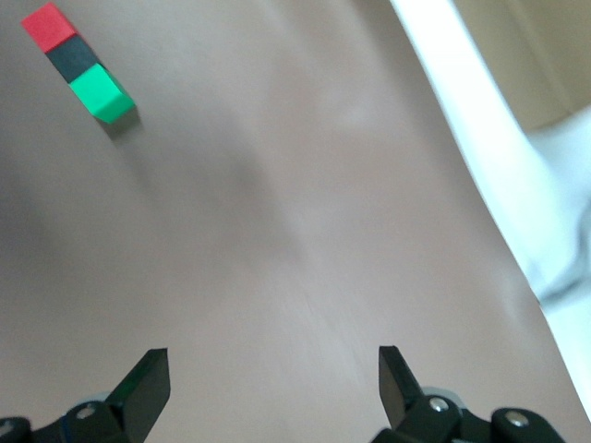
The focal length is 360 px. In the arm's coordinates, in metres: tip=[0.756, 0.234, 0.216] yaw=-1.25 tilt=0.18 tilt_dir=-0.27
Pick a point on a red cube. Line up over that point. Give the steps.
Red cube: pixel (48, 27)
Going straight down, the gripper lands at: (265, 286)
Error right in the image ≈ -0.193 m
Error up in the image ≈ 0.243 m
Image right, in the arm's axes = (cos(yaw), sin(yaw)) = (cos(-1.25), sin(-1.25)) = (0.315, -0.949)
Image up, in the arm's axes = (-sin(yaw), cos(yaw)) = (0.949, 0.315)
Move = error right × image right + error up × image up = -0.193 × (0.315, -0.949) + 0.243 × (0.949, 0.315) = (0.170, 0.260) m
New position = tip + move = (0.756, 0.234) + (0.170, 0.260) = (0.926, 0.494) m
Length of the move = √(0.170² + 0.260²) = 0.311 m
Lined up before the move (within 0.02 m)? 0.311 ≥ 0.02, so no
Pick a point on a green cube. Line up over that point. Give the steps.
Green cube: pixel (105, 99)
Going straight down, the gripper lands at: (265, 286)
Error right in the image ≈ -0.147 m
Error up in the image ≈ 0.183 m
Image right, in the arm's axes = (cos(yaw), sin(yaw)) = (cos(-1.25), sin(-1.25)) = (0.315, -0.949)
Image up, in the arm's axes = (-sin(yaw), cos(yaw)) = (0.949, 0.315)
Move = error right × image right + error up × image up = -0.147 × (0.315, -0.949) + 0.183 × (0.949, 0.315) = (0.127, 0.197) m
New position = tip + move = (0.756, 0.234) + (0.127, 0.197) = (0.883, 0.431) m
Length of the move = √(0.127² + 0.197²) = 0.234 m
Lined up before the move (within 0.02 m)? 0.234 ≥ 0.02, so no
